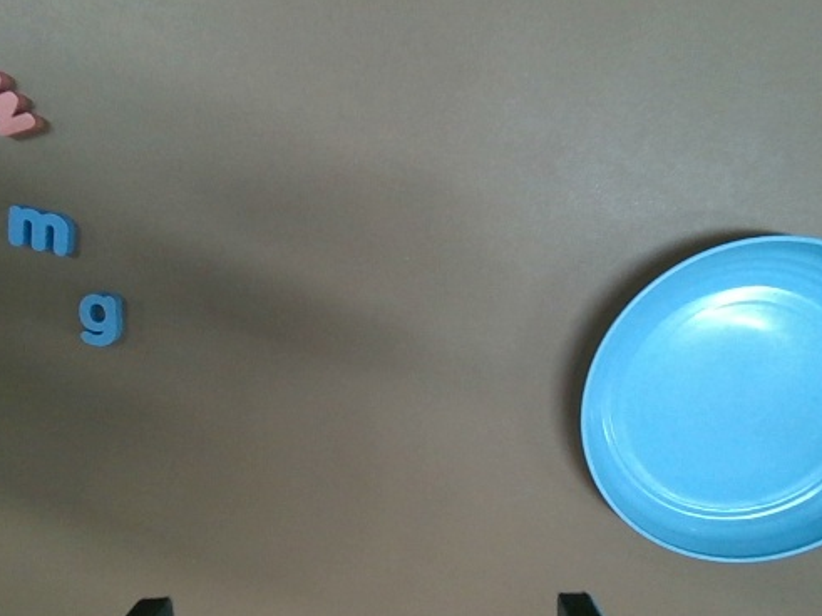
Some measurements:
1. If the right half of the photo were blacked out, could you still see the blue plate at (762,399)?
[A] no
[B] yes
[A]
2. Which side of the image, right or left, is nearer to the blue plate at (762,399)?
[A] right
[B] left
[A]
